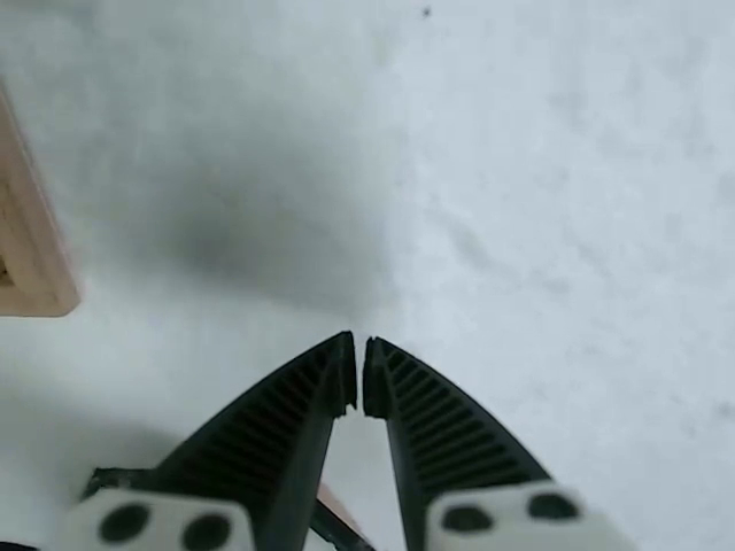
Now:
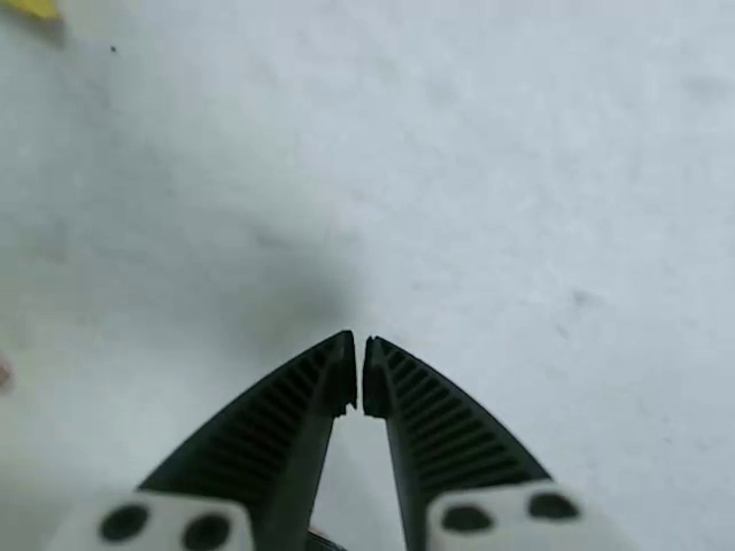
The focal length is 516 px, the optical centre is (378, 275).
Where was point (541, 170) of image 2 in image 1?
out of view
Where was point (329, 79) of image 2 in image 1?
[629, 131]
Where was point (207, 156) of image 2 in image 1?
[455, 155]
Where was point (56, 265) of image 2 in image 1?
[225, 200]
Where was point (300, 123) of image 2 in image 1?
[572, 160]
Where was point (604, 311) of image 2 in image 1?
out of view
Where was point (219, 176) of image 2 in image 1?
[457, 179]
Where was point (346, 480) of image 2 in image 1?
hidden
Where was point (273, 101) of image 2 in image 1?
[559, 129]
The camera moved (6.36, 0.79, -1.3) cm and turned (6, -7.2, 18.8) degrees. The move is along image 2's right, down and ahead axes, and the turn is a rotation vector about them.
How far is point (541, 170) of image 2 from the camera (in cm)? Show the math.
In image 1: out of view, so can't triangulate
Estimated depth ≈ 12.0 cm
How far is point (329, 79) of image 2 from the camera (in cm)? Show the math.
In image 1: (629, 131)
Lens distortion: small
Corrected for the turn = (629, 131) rotated by (-6, 7.2, -18.8) degrees = (649, 94)
Parallax in x = 649 − 329 = 320 px
Pixels from centre = 649 − 378 = 271 px
Depth = (focal length × move right − pixels from centre × move ahead) ÷ parallax = (516 × 6.36 − 271 × (-1.3)) ÷ 320 = (3281.76 − (-352.3)) ÷ 320 = 3634.06 ÷ 320 = 11.4 cm
